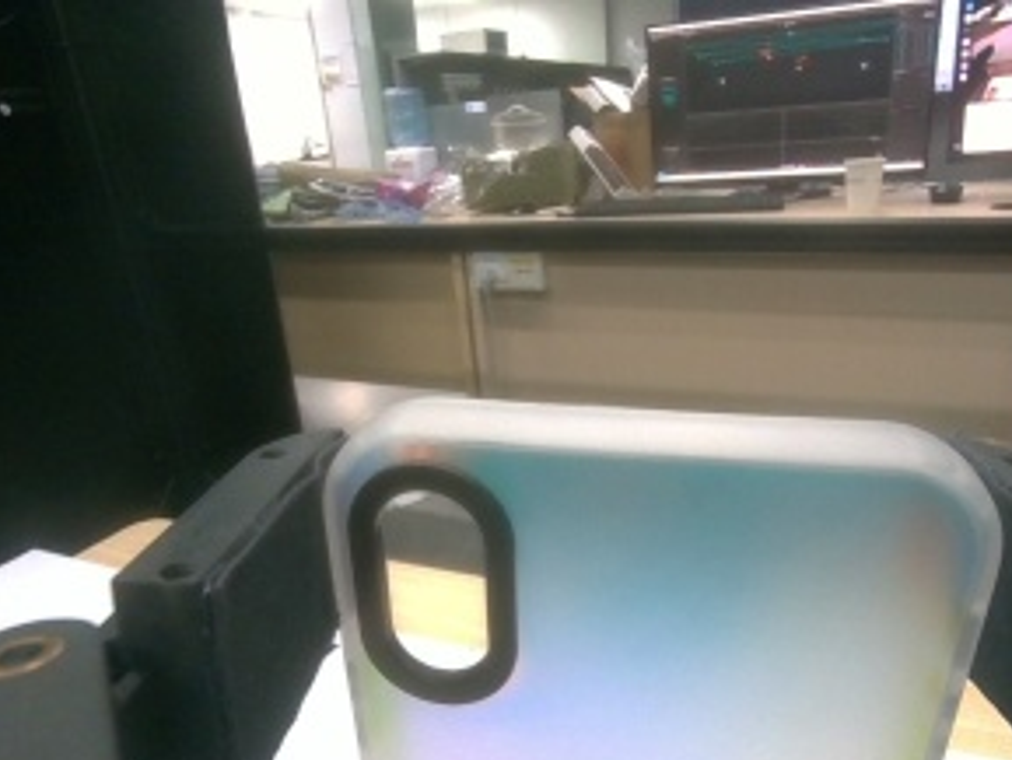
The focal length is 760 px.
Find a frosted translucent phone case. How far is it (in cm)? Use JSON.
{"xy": [744, 562], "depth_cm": 7.7}
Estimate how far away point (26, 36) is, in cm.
125.6
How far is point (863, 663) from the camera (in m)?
0.080
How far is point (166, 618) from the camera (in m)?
0.068
